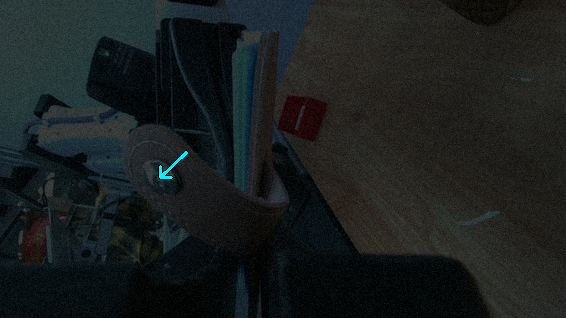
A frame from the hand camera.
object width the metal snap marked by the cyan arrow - 11 millimetres
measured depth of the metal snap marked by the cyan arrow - 75 millimetres
